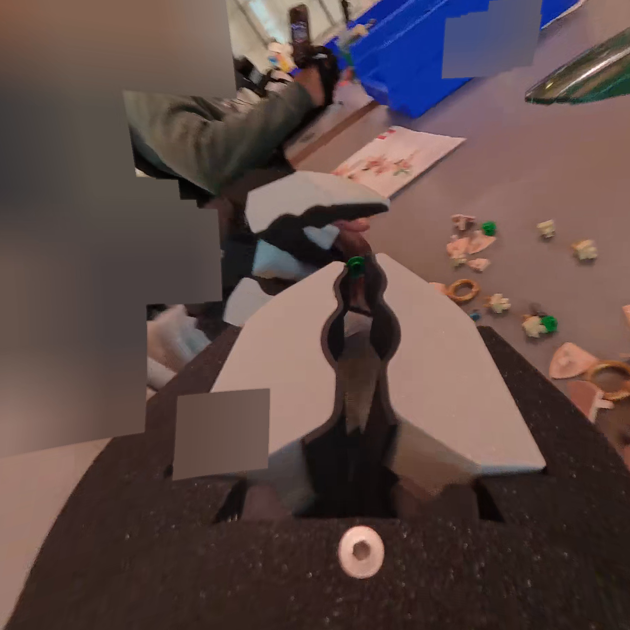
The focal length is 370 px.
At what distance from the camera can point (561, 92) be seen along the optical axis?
0.347 feet

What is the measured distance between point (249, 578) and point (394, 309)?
0.213 feet

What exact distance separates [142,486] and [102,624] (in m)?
0.019

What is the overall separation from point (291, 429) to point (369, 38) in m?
0.728

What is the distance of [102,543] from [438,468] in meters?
0.052

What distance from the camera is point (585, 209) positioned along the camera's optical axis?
0.679 ft

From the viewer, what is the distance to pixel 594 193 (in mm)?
210

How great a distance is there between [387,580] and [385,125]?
63.5 cm

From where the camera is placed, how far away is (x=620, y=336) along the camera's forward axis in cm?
15.0

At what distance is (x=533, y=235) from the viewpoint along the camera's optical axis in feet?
0.723

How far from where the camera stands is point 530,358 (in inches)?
6.72

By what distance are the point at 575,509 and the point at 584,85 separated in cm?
12.0

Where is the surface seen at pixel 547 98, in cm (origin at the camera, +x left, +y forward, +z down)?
(-7.6, 10.9, -7.0)

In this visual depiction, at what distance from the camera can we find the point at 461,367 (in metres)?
0.079

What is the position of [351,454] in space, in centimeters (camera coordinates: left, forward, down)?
(-2.1, 20.3, 7.4)

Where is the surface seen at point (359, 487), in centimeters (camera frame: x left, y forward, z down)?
(-2.3, 18.7, 8.4)

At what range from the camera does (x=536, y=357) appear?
16.9 centimetres

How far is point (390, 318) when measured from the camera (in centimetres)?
9.5
